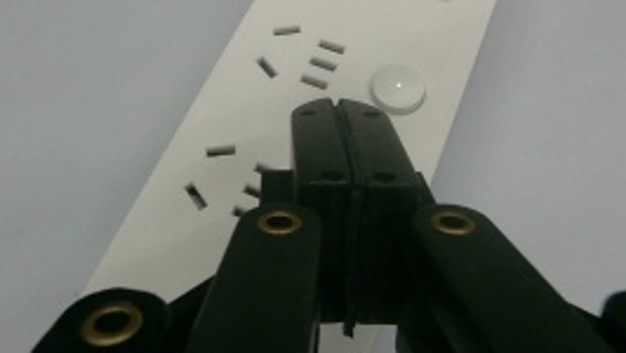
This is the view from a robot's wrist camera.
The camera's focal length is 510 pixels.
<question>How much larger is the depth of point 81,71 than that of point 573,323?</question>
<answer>Roughly 4.9 in.</answer>
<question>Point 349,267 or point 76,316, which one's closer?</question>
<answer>Point 76,316.</answer>
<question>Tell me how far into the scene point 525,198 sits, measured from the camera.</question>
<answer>Roughly 6.4 in.</answer>
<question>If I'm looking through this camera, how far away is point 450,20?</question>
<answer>Roughly 6.0 in.</answer>
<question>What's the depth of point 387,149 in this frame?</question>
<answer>Roughly 3.6 in.</answer>
